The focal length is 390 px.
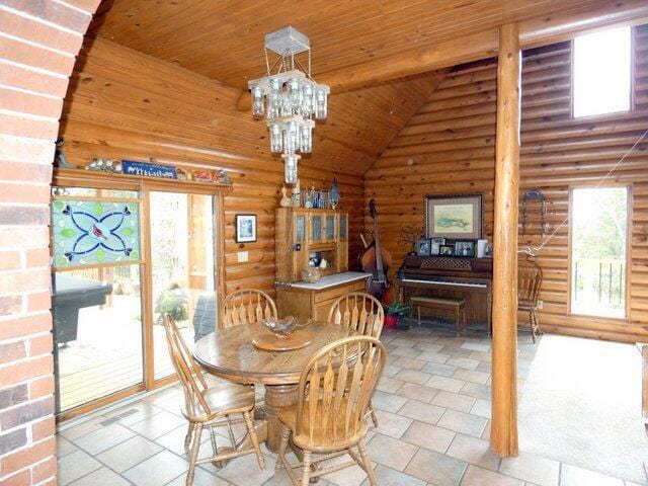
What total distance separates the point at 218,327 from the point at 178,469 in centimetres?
196

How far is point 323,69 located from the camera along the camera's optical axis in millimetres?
3527

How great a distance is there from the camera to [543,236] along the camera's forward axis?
5328 millimetres

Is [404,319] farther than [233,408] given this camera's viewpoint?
Yes

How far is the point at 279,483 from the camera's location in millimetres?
2285

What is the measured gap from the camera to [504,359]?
2.60 metres

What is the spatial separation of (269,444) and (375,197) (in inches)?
186

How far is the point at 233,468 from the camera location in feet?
8.02

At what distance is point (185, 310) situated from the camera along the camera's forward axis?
458 cm

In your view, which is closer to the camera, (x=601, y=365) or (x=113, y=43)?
(x=113, y=43)

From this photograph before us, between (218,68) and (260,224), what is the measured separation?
1.88m

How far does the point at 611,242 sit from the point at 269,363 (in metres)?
5.01

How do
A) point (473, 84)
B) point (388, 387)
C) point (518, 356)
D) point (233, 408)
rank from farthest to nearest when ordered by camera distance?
point (473, 84), point (518, 356), point (388, 387), point (233, 408)

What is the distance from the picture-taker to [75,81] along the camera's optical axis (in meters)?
2.70

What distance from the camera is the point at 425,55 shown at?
3033mm

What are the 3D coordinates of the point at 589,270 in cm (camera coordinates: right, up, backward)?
(365, -38, -533)

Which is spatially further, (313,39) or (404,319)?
(404,319)

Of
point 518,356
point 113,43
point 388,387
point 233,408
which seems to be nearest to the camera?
point 233,408

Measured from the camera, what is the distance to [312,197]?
524cm

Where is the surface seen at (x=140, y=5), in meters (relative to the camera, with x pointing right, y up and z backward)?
(-1.13, 1.46, -2.38)

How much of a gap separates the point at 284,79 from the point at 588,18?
1.95 meters

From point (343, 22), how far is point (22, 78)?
2183 millimetres

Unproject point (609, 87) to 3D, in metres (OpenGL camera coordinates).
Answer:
(3.62, 1.97, -4.93)
